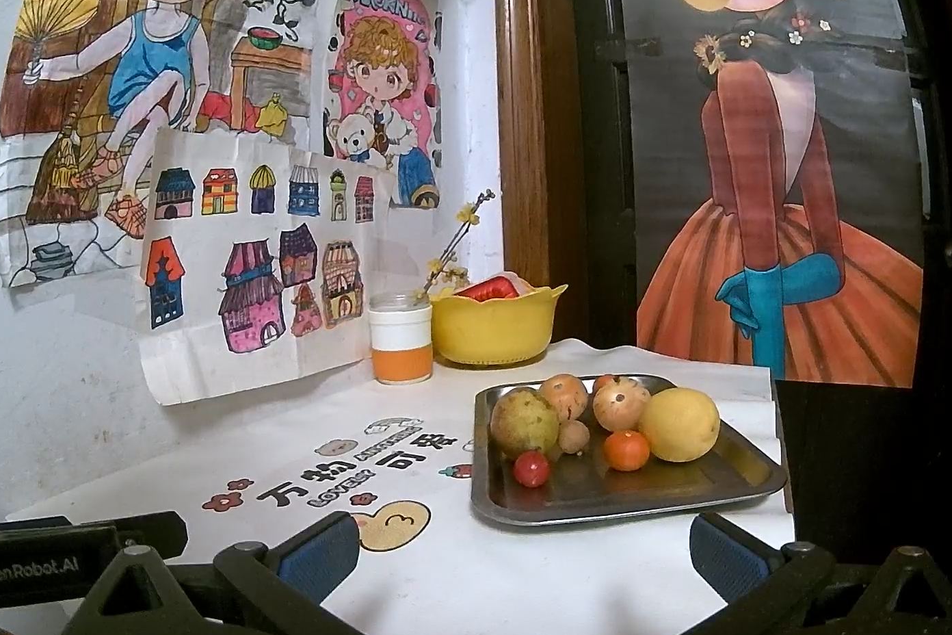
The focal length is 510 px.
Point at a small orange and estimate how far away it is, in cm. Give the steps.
Pixel: (626, 451)
Edges: (604, 454), (649, 447)
Size in pixels = sqrt((649 - 604)^2 + (454 - 447)^2) = 46 px
True size ≈ 3.3 cm
Distance = focal length * true size / size in pixels = 510 * 3.3 / 46 = 36.6 cm
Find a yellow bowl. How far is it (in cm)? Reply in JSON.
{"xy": [501, 330], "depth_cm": 66.9}
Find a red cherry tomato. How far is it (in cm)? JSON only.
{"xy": [531, 466], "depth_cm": 34.4}
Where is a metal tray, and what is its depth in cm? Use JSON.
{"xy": [653, 494], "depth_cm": 30.7}
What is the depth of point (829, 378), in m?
0.90
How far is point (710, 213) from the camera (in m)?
0.90
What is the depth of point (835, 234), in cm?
82.1
